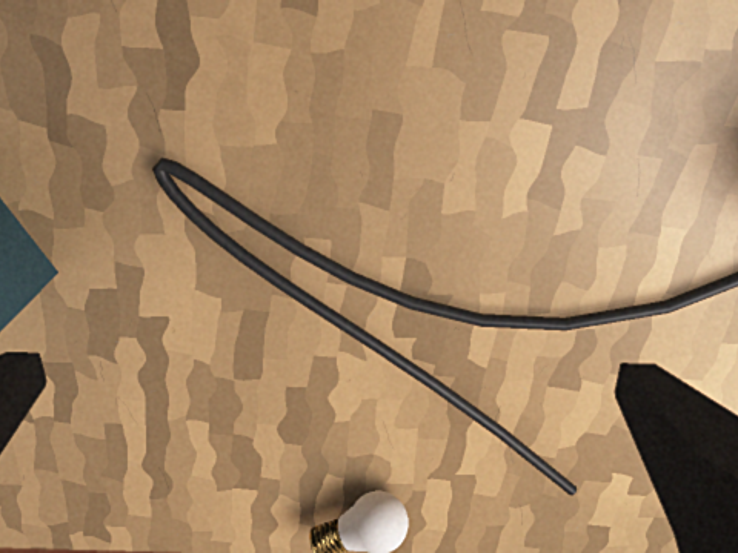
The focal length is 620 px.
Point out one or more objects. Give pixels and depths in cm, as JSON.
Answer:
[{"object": "bulb", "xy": [363, 527], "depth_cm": 24.7}]

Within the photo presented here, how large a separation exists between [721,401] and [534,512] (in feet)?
0.294

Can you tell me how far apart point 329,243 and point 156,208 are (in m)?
0.059

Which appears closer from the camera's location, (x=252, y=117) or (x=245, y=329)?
(x=252, y=117)

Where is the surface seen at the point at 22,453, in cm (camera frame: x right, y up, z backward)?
(-14.4, -7.4, -25.7)

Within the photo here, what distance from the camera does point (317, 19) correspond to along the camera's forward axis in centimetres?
18.0

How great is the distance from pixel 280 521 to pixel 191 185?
0.159 metres

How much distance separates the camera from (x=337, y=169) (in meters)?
0.201

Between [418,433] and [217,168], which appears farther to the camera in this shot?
[418,433]

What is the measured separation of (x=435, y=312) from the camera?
0.220m

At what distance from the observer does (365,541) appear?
0.812ft

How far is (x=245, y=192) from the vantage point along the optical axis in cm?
20.4

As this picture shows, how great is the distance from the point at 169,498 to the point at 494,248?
176 mm

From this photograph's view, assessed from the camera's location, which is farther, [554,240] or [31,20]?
[554,240]

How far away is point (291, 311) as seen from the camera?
0.739ft

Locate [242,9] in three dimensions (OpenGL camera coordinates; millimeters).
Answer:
(-37, 77, -179)

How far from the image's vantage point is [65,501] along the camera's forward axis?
270 millimetres

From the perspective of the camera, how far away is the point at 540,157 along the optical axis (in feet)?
0.651
